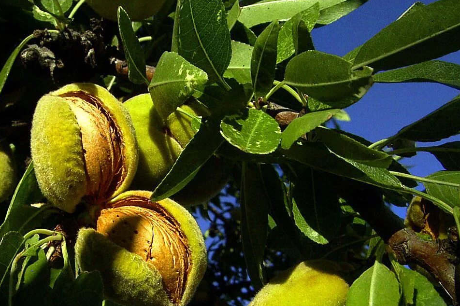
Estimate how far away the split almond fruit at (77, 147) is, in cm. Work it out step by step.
Opposite edges: (71, 84), (71, 213)
Actual size ≈ 3.6 cm
Size in the image = 213 − 84 = 129 px
Focal length ≈ 640 px
Distance from the camera = focal length × actual size ÷ size in the image = 640 × 3.6 ÷ 129 = 17.9 cm
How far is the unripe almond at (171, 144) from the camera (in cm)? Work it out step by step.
Opposite edges: (184, 105), (185, 207)
Actual size ≈ 3.2 cm
Size in the image = √((185 − 184)² + (207 − 105)²) = 102 px
Distance from the camera = focal length × actual size ÷ size in the image = 640 × 3.2 ÷ 102 = 20.1 cm
